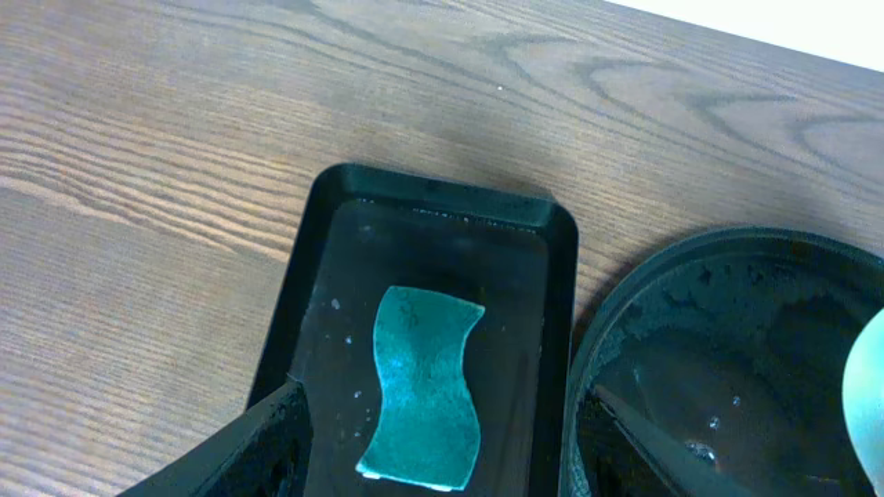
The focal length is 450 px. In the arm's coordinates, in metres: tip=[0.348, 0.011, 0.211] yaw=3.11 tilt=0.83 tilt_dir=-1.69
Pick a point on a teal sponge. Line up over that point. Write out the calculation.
Teal sponge: at (421, 387)
Going straight down, the gripper lands at: (413, 418)
Error right in the image ≈ 0.005 m
Error up in the image ≈ 0.018 m
Image right, in the arm's axes = (cos(yaw), sin(yaw)) = (cos(3.11), sin(3.11)) = (-1.000, 0.032)
Image up, in the arm's axes = (-sin(yaw), cos(yaw)) = (-0.032, -1.000)
Move = error right × image right + error up × image up = 0.005 × (-1.000, 0.032) + 0.018 × (-0.032, -1.000) = (-0.006, -0.018) m
Goal = tip + move = (0.348, 0.011) + (-0.006, -0.018) = (0.342, -0.007) m
Distance to move = √((-0.006)² + (-0.018)²) = 0.019 m
Lined up before the move (within 0.02 m)? 0.019 < 0.02, so yes
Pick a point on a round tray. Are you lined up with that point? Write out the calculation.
Round tray: at (649, 296)
Going straight down, the gripper lands at: (413, 418)
Error right in the image ≈ 0.175 m
Error up in the image ≈ 0.088 m
Image right, in the arm's axes = (cos(yaw), sin(yaw)) = (cos(3.11), sin(3.11)) = (-1.000, 0.032)
Image up, in the arm's axes = (-sin(yaw), cos(yaw)) = (-0.032, -1.000)
Move = error right × image right + error up × image up = 0.175 × (-1.000, 0.032) + 0.088 × (-0.032, -1.000) = (-0.178, -0.082) m
Goal = tip + move = (0.348, 0.011) + (-0.178, -0.082) = (0.170, -0.071) m
Distance to move = √((-0.178)² + (-0.082)²) = 0.196 m
Lined up (within 0.02 m)? 0.196 ≥ 0.02, so no
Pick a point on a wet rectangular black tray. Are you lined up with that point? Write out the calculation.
Wet rectangular black tray: at (325, 262)
Going straight down, the gripper lands at: (413, 418)
Error right in the image ≈ -0.066 m
Error up in the image ≈ 0.106 m
Image right, in the arm's axes = (cos(yaw), sin(yaw)) = (cos(3.11), sin(3.11)) = (-1.000, 0.032)
Image up, in the arm's axes = (-sin(yaw), cos(yaw)) = (-0.032, -1.000)
Move = error right × image right + error up × image up = -0.066 × (-1.000, 0.032) + 0.106 × (-0.032, -1.000) = (0.063, -0.108) m
Goal = tip + move = (0.348, 0.011) + (0.063, -0.108) = (0.411, -0.097) m
Distance to move = √(0.063² + (-0.108)²) = 0.125 m
Lined up (within 0.02 m)? 0.125 ≥ 0.02, so no
